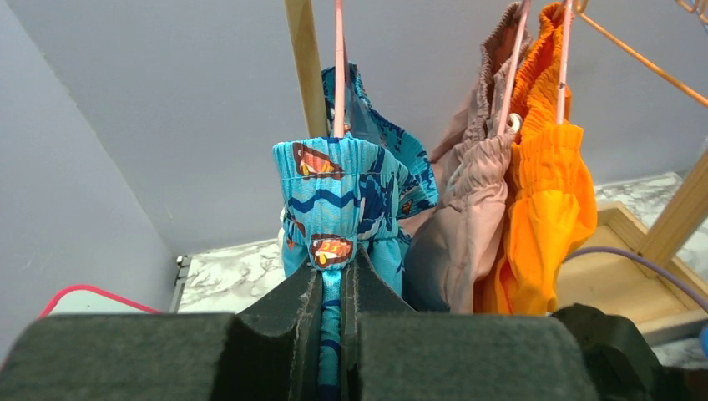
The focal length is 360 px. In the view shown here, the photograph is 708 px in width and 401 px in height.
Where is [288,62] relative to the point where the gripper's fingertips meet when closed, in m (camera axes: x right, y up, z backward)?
(-0.101, 0.242, -0.416)

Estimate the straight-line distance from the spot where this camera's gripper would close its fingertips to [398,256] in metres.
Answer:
0.029

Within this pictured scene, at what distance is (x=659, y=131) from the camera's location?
75.5 cm

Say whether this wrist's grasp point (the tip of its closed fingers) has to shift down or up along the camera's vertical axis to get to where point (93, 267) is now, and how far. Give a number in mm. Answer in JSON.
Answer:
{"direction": "down", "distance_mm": 75}

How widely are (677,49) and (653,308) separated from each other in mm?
462

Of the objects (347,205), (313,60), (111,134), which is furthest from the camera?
(111,134)

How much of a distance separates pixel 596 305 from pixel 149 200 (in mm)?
812

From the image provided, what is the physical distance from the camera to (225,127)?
0.617 metres

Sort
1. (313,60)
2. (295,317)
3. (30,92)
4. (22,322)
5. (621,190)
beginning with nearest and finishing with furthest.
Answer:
(295,317) < (313,60) < (22,322) < (30,92) < (621,190)

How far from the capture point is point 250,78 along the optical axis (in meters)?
0.571

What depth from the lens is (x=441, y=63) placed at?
23.52 inches

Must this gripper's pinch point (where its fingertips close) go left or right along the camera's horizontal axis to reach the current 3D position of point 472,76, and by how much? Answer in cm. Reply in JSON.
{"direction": "right", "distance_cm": 20.6}

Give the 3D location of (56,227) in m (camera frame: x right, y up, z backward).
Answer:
(-0.398, -0.031, -0.473)

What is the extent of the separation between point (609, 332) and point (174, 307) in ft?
2.204

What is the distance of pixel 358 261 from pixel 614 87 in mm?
773

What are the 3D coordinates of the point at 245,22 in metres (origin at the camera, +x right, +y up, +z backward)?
(-0.163, 0.264, -0.520)

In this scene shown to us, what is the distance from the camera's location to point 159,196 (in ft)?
2.229

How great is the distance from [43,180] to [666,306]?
934 mm

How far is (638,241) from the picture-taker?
0.636 m

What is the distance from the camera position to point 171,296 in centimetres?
73.8

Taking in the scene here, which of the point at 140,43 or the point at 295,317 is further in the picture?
the point at 140,43

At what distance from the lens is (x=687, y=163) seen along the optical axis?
829mm

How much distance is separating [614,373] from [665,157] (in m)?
0.746

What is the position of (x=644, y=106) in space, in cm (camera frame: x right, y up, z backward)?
(57.0, 19.4, -71.0)

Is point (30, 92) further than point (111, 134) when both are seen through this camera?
No

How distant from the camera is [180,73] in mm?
550

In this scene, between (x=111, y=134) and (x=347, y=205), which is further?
(x=111, y=134)
